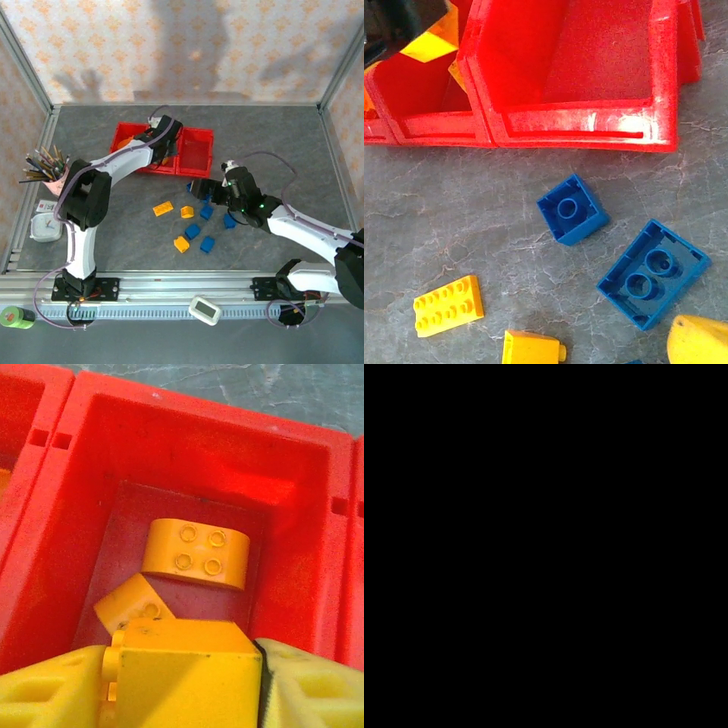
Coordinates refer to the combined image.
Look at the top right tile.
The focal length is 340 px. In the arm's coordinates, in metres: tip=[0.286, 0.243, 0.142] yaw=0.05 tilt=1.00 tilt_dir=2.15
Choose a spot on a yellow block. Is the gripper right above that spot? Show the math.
Yellow block: pixel (533, 363)
Going straight down, the gripper lands at: (638, 330)
Offset right in the image ≈ -0.055 m
Offset up in the image ≈ -0.017 m
Image right, in the arm's axes = (cos(yaw), sin(yaw)) = (cos(0.05), sin(0.05)) = (0.999, 0.050)
Image up, in the arm's axes = (-sin(yaw), cos(yaw)) = (-0.050, 0.999)
Move = offset right × image right + offset up × image up = -0.055 × (0.999, 0.050) + (-0.017) × (-0.050, 0.999) = (-0.054, -0.020) m
New position = tip + move = (0.286, 0.243) + (-0.054, -0.020) = (0.232, 0.223) m
Length of the move = √((-0.054)² + (-0.020)²) = 0.058 m
Lined up (within 0.02 m)? 0.058 ≥ 0.02, so no
